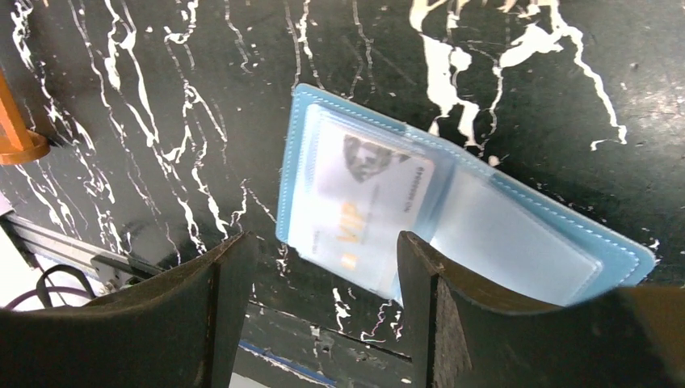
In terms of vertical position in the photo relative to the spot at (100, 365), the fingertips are further up.
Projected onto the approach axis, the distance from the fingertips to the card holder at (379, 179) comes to 1.0 in.
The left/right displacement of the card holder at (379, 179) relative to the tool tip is 1.0 in to the right.
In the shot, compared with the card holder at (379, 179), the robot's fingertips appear lower.
